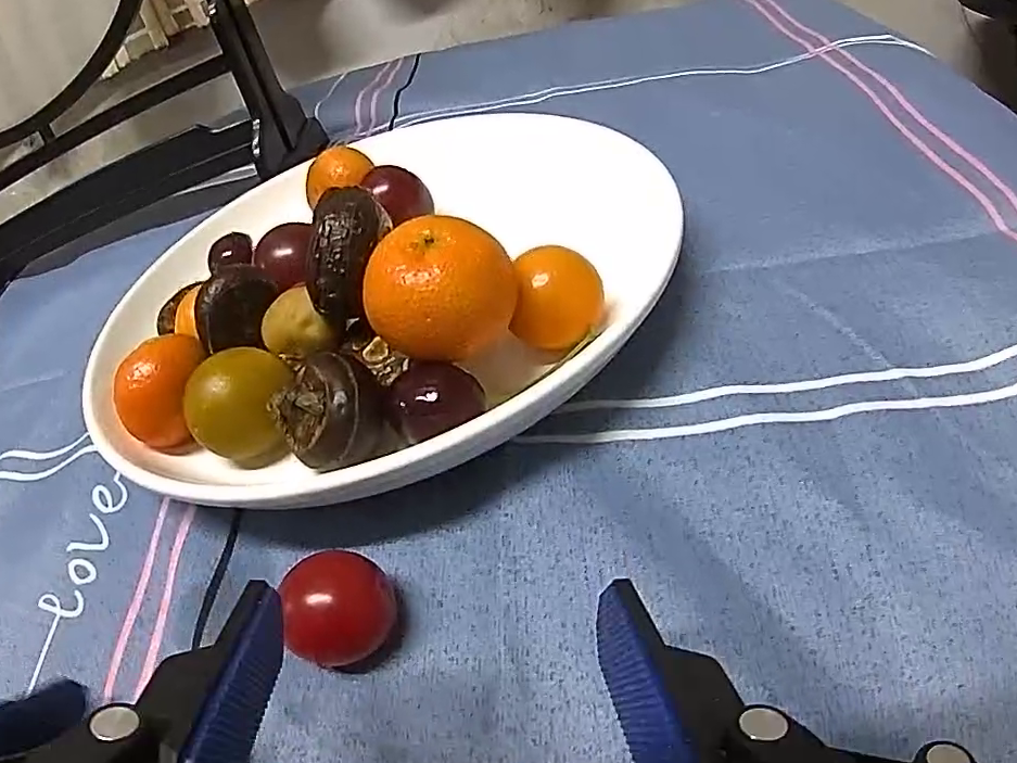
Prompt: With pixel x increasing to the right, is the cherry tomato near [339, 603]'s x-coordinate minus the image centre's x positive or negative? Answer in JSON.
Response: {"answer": "negative"}

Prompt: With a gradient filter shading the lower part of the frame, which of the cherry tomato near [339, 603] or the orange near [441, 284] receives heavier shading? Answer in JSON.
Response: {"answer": "the cherry tomato"}

